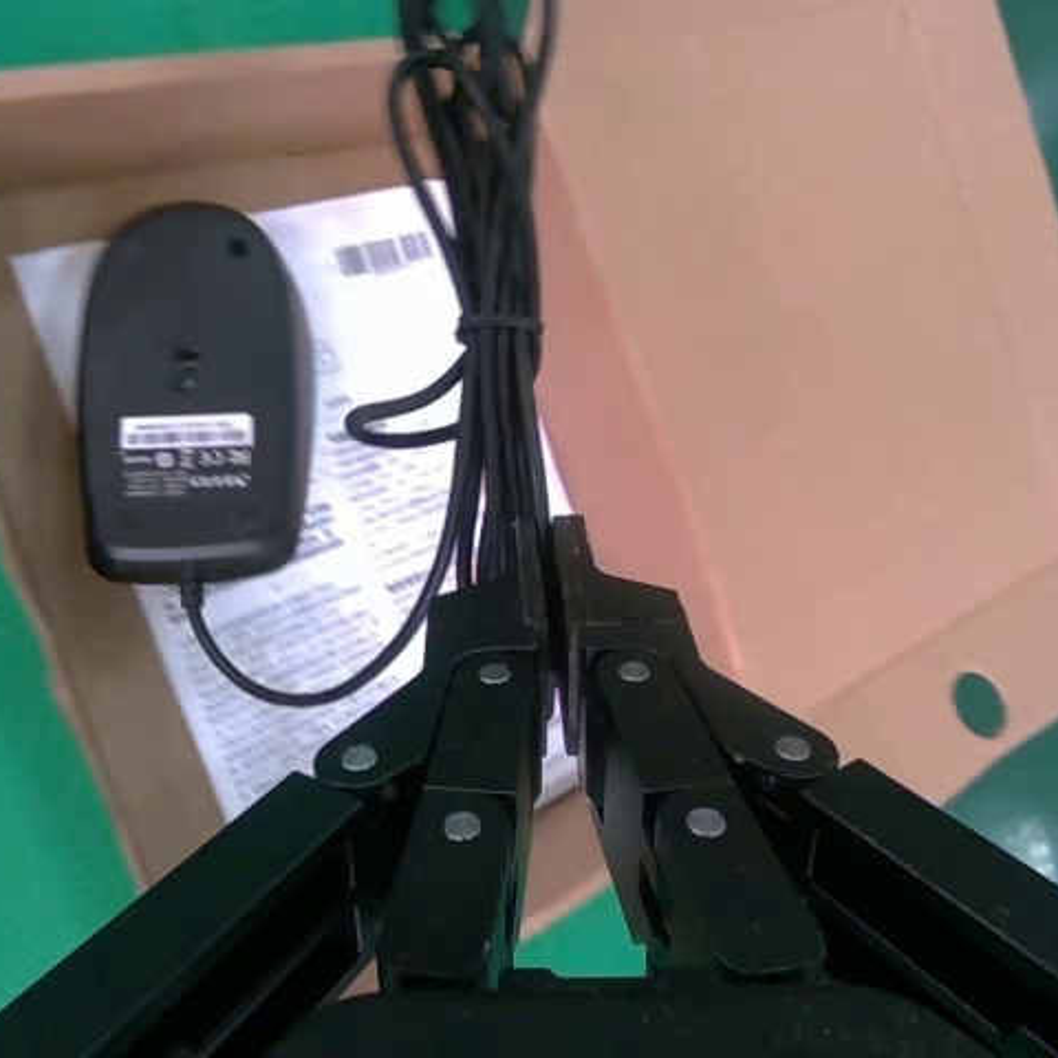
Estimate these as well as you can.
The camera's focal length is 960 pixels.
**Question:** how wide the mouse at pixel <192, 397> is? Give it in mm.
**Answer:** 63 mm

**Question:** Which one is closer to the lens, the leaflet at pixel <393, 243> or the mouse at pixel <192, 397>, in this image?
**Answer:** the mouse

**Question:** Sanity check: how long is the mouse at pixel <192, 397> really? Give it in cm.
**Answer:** 10.7 cm

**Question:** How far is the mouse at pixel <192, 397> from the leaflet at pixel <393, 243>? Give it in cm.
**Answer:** 10.2 cm

